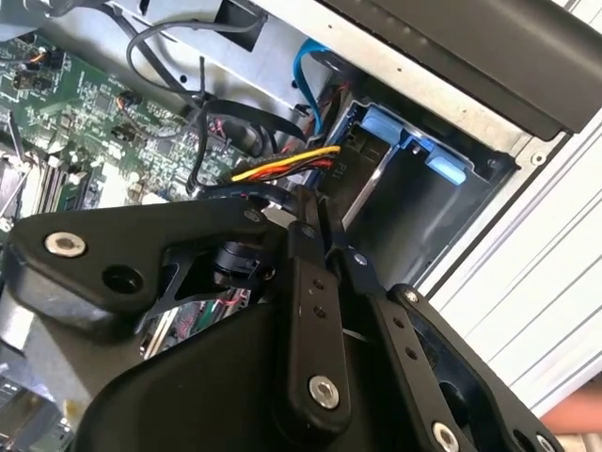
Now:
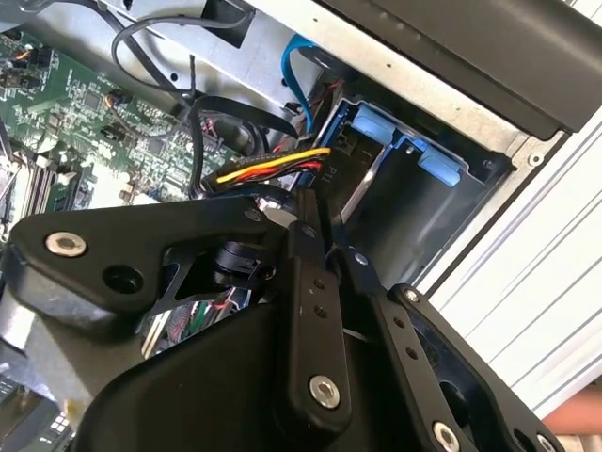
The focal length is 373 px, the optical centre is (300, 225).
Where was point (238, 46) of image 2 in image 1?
[250, 50]
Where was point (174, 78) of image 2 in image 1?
[183, 80]
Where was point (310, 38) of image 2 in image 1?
[323, 42]
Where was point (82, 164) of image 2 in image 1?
[92, 164]
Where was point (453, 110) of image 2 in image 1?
[460, 112]
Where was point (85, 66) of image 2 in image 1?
[96, 68]
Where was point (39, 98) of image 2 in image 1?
[51, 99]
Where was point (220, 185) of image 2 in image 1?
[232, 183]
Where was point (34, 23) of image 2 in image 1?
[47, 26]
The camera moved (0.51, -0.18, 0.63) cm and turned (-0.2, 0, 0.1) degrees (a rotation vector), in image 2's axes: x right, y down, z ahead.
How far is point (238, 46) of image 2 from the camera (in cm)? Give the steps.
In image 1: (250, 50)
Lens distortion: small
Without the rotation = (250, 50) rotated by (0.2, 0, -0.1) degrees = (250, 48)
Shift in x = 250 - 238 = 12 px
Pixels from centre = 250 - 300 = -50 px
Depth = (focal length * move right - pixels from centre * move ahead) / shift = (373 * 0.51 - (-50) * 0.63) / 12 = (190.23 - (-31.5)) / 12 = 221.73 / 12 = 18.5 cm
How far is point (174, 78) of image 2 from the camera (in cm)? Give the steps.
In image 1: (183, 80)
Lens distortion: small
Without the rotation = (183, 80) rotated by (0.2, 0, -0.1) degrees = (183, 79)
Shift in x = 183 - 174 = 9 px, too small to triangulate
Depth by eye ≈ 28.6 cm
